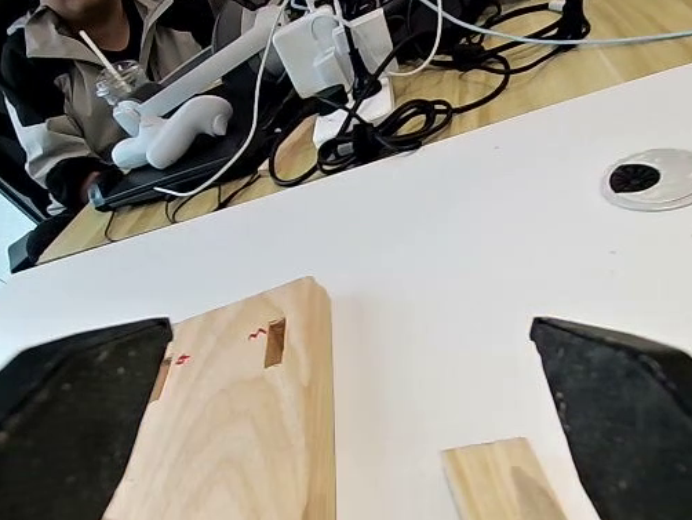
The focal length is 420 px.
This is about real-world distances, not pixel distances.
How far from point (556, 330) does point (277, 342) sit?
0.188 meters

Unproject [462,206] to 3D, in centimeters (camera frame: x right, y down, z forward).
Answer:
(8.6, -3.9, 31.2)

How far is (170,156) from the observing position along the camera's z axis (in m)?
0.594

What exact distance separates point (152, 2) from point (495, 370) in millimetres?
1135

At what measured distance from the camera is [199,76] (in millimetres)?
618

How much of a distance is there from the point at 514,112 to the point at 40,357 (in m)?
0.410

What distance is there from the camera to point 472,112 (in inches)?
16.65

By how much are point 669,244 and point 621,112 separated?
0.462ft

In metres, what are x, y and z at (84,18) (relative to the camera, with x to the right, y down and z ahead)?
(-0.540, -0.495, 0.923)

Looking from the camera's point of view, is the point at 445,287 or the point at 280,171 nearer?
the point at 445,287

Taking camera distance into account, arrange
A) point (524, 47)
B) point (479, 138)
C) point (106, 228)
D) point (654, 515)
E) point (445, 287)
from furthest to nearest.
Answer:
1. point (106, 228)
2. point (524, 47)
3. point (479, 138)
4. point (445, 287)
5. point (654, 515)

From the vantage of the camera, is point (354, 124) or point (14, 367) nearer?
point (14, 367)

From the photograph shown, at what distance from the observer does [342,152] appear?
447 mm

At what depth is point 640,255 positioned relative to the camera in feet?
0.735

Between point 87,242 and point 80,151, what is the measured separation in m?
0.467

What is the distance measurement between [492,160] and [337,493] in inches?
10.53

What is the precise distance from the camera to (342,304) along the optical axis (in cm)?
28.8

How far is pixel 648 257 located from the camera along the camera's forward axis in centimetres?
22.2

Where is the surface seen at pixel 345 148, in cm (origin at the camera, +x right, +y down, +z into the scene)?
(-0.1, -11.3, 44.3)

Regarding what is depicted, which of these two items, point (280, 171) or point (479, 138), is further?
point (280, 171)

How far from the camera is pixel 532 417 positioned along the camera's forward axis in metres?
0.184

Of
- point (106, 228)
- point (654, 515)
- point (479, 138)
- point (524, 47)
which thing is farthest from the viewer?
point (106, 228)

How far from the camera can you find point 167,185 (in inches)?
23.03
